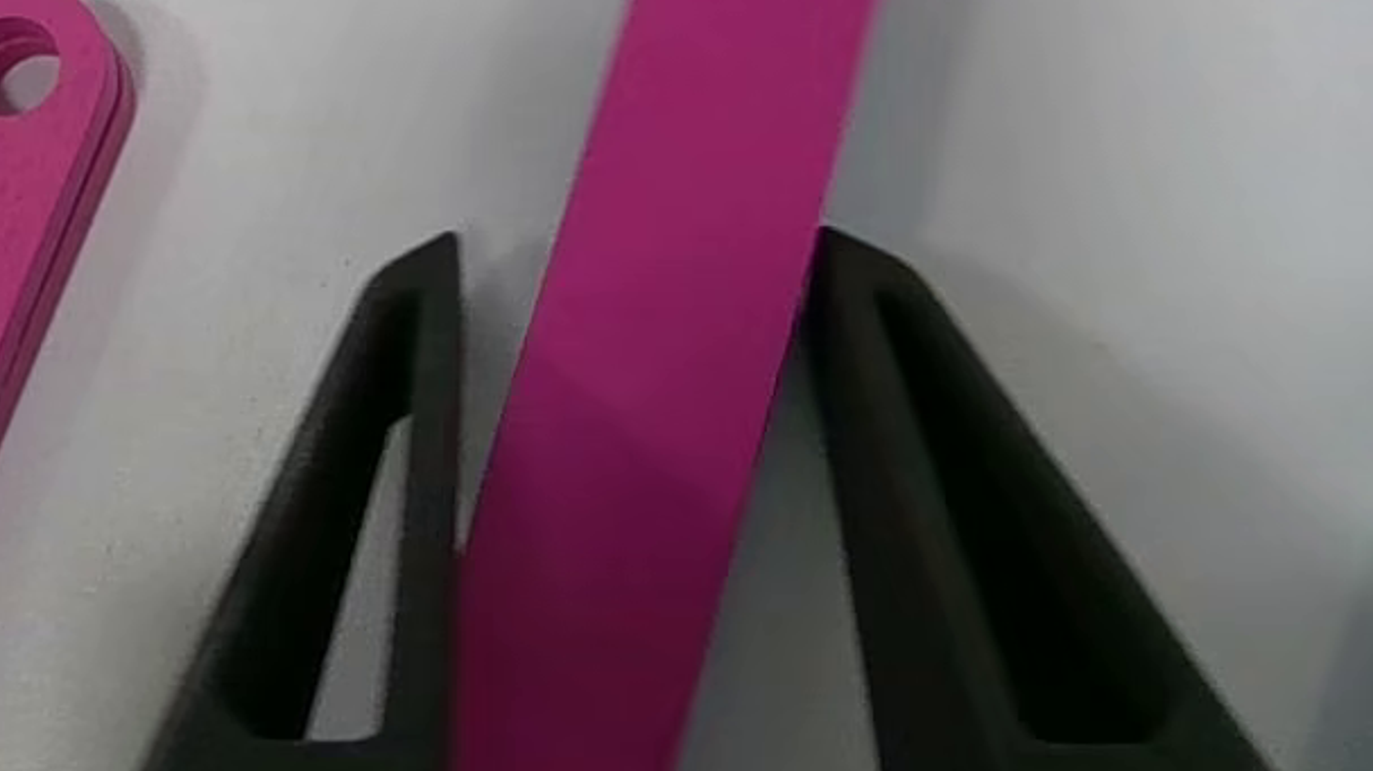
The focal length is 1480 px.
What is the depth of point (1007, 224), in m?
0.125
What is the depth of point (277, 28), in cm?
13.0
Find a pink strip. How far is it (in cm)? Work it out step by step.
Location: (681, 276)
Endpoints: (535, 303), (781, 370)
Apparent size = √((781 − 535)² + (370 − 303)²) = 255 px
Actual size ≈ 1.9 cm
Distance = focal length × actual size ÷ apparent size = 1480 × 1.9 ÷ 255 = 11.0 cm
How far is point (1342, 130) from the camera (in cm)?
12.6
